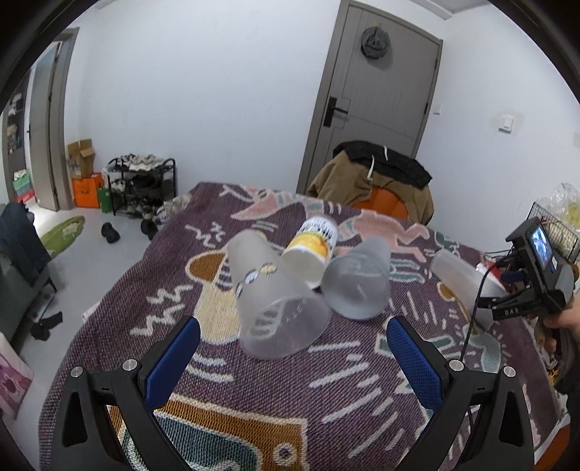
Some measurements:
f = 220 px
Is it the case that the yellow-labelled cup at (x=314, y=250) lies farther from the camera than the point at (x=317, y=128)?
nope
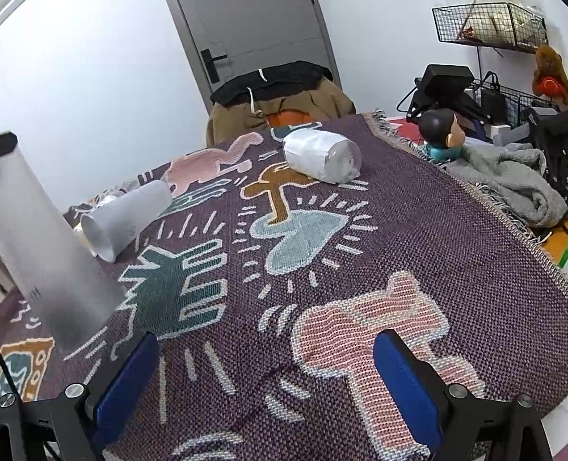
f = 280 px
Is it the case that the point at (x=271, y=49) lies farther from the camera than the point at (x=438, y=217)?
yep
